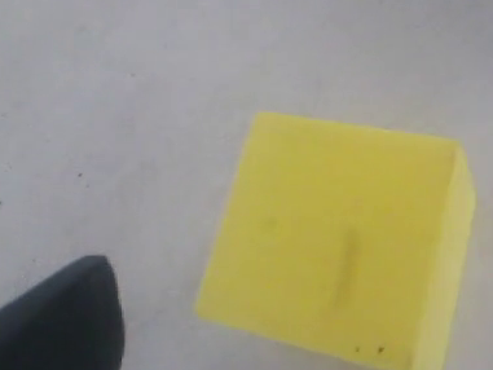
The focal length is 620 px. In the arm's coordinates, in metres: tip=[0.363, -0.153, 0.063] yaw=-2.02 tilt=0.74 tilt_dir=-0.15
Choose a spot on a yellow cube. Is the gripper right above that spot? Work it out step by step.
Yellow cube: pixel (338, 256)
Going straight down, the gripper lands at: (361, 328)
Offset right in the picture: about -0.006 m
Offset up in the picture: about 0.017 m
Picture right, in the arm's axes = (cos(yaw), sin(yaw)) = (cos(-2.02), sin(-2.02)) = (-0.434, -0.901)
Picture up, in the arm's axes = (-sin(yaw), cos(yaw)) = (0.901, -0.434)
Move = offset right * picture right + offset up * picture up = -0.006 * (-0.434, -0.901) + 0.017 * (0.901, -0.434) = (0.018, -0.002) m
Goal = tip + move = (0.363, -0.153) + (0.018, -0.002) = (0.381, -0.155) m
Length of the move = sqrt(0.018^2 + (-0.002)^2) = 0.018 m
Lined up (within 0.02 m)? 0.018 < 0.02, so yes
